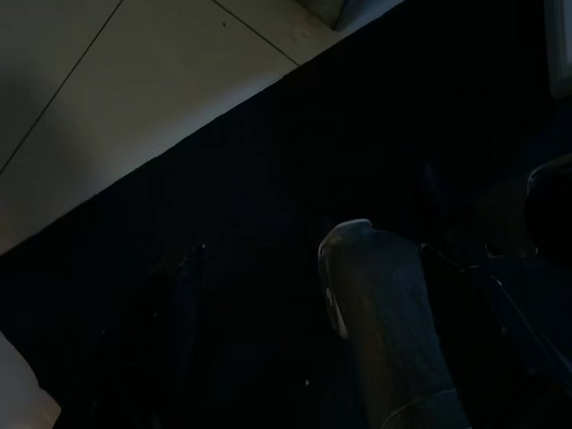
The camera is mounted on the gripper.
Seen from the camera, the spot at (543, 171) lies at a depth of 0.294 m.
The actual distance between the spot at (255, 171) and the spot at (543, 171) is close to 0.449 m.
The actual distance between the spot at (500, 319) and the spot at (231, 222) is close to 0.596 m.
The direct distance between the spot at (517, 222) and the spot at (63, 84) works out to 0.752 m.
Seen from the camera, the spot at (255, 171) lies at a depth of 0.647 m.
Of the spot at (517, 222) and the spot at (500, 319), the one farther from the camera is the spot at (517, 222).
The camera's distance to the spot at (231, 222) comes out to 0.648 m.
